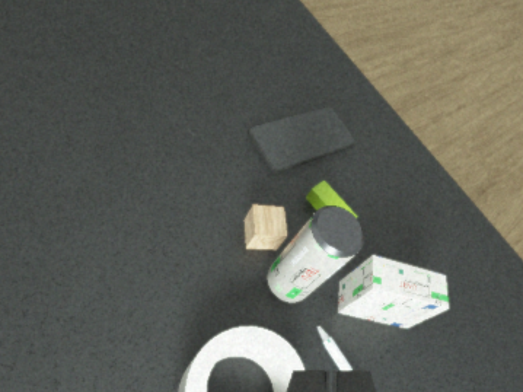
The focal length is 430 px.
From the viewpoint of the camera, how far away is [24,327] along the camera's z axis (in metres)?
0.395

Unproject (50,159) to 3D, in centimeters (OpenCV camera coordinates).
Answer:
(-21.4, -3.7, 48.3)

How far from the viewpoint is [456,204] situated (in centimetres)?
64.0

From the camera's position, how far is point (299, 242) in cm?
39.9

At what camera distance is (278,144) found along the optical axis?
0.579 meters

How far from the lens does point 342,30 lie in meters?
2.177

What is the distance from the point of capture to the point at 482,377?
1.623 feet

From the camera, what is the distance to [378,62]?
2.135m

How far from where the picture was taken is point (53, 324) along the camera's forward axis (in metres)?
0.402

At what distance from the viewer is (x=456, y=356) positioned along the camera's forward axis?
50.0 cm
